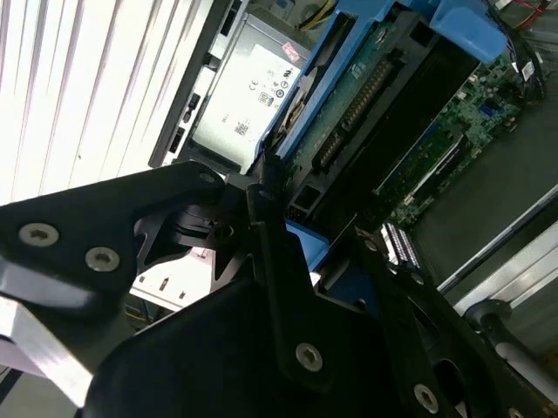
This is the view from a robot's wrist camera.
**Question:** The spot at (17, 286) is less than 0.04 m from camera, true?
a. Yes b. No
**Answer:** b

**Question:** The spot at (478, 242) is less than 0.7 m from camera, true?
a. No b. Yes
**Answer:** b

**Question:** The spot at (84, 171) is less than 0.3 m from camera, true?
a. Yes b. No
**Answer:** b

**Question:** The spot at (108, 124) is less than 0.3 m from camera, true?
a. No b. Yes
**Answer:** a

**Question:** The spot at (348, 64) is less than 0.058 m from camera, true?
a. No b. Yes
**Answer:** a

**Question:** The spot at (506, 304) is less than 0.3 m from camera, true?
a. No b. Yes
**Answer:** a

